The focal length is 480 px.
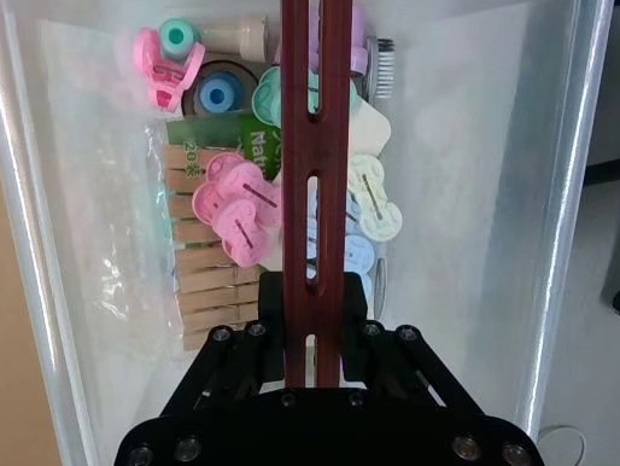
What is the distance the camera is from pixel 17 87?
6.25 inches

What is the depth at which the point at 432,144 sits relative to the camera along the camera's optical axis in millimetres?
297

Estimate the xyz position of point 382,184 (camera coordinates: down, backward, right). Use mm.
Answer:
(-32, -311, 47)

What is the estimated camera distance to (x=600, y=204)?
3.078ft

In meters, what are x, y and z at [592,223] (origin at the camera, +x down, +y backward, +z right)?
(-0.017, -0.952, 0.547)

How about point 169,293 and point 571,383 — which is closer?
point 169,293

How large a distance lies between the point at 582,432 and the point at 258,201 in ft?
3.844

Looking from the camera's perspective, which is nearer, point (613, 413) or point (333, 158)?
point (333, 158)

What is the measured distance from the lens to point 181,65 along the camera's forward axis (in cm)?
27.3

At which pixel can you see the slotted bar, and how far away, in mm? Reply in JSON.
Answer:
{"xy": [316, 129], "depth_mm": 145}

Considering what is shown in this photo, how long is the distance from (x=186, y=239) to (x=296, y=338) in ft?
0.505

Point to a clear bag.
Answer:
(200,263)

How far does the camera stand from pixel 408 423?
0.116 metres

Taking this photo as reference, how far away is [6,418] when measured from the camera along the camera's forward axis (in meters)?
0.399

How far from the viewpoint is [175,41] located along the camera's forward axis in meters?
0.270

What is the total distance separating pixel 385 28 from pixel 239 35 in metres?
0.084

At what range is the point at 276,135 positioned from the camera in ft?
0.873

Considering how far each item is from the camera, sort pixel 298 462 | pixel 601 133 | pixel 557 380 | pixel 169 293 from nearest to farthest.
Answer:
pixel 298 462 → pixel 169 293 → pixel 601 133 → pixel 557 380

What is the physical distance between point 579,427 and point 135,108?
1217mm
